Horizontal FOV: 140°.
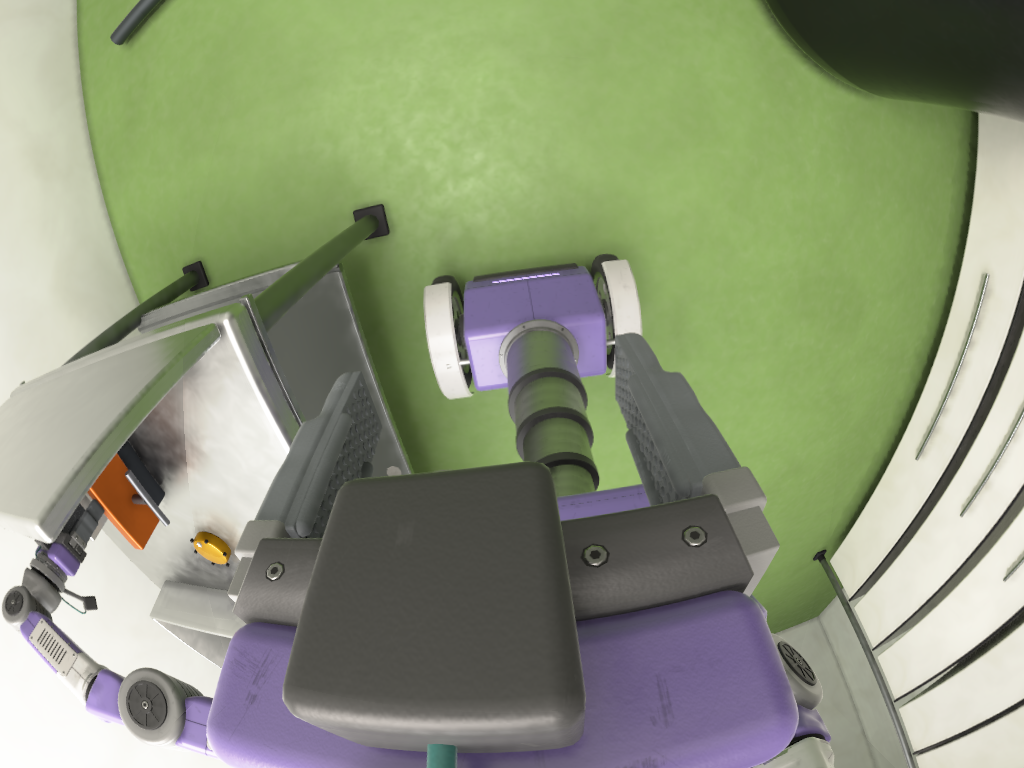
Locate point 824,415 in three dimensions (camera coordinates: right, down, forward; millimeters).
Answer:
(1560, 157, 1683)

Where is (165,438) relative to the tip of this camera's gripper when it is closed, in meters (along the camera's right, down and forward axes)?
(-0.561, 0.090, 0.361)

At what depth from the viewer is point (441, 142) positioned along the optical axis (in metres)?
1.045

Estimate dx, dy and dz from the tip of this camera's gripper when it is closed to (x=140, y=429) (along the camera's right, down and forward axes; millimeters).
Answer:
(-619, 77, 350)

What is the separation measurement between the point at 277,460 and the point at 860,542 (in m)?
3.278

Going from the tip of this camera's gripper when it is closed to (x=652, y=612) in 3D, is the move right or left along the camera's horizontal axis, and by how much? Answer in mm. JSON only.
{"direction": "right", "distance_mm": 30}

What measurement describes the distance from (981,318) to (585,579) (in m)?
2.394

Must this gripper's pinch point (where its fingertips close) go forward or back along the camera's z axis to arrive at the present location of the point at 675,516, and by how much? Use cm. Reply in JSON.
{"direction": "back", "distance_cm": 8.9}

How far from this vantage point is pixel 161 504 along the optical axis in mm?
613

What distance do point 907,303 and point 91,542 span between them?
3485 millimetres

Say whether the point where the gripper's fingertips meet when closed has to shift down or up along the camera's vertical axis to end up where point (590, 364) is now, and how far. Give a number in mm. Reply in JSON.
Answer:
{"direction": "up", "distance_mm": 49}

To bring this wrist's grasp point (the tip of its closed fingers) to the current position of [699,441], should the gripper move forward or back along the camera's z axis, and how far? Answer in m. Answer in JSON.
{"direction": "back", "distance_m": 0.062}

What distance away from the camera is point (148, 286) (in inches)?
46.58

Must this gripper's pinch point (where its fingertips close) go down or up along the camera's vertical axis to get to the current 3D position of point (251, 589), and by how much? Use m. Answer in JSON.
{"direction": "down", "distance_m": 0.040}

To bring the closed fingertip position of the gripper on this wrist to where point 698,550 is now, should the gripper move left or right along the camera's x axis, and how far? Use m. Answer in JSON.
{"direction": "right", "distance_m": 0.039}

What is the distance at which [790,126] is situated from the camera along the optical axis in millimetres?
989

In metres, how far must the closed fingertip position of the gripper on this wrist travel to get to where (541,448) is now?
0.525

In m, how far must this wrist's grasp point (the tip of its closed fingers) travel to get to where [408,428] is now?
1.505

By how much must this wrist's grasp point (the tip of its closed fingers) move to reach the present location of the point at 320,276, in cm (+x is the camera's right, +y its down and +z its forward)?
(-37.2, -21.3, 59.6)

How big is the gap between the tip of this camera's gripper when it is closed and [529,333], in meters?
0.809
